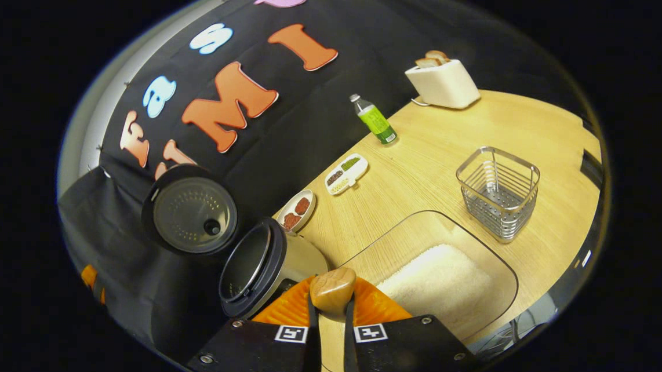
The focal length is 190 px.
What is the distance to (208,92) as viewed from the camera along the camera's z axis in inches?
22.45

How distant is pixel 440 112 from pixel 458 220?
17.94 inches

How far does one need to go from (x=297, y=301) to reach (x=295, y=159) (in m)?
0.763

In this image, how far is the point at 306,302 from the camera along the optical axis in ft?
0.263

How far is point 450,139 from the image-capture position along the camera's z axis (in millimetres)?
393

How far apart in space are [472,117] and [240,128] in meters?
0.839

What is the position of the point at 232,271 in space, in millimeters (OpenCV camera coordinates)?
(-225, 219, 338)

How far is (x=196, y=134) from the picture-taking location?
649 mm

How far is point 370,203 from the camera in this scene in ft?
1.491

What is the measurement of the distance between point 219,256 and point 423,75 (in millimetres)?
823

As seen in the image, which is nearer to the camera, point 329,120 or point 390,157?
point 390,157

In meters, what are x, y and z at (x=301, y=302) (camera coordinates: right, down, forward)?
(-0.016, 0.070, 0.080)

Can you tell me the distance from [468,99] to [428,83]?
0.140m

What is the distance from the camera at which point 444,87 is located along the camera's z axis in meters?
0.380

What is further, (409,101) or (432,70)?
(409,101)

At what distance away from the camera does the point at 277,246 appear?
27.5 cm

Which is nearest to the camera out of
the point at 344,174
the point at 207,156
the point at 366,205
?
the point at 366,205

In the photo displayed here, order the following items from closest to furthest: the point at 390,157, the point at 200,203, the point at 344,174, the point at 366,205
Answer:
1. the point at 200,203
2. the point at 366,205
3. the point at 390,157
4. the point at 344,174

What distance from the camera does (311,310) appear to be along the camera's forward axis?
0.072 metres

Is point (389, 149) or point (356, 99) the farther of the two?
point (389, 149)

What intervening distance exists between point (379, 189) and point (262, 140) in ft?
1.793

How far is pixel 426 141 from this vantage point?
18.05 inches

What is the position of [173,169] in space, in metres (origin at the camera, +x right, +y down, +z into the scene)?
(-0.307, -0.042, 0.264)
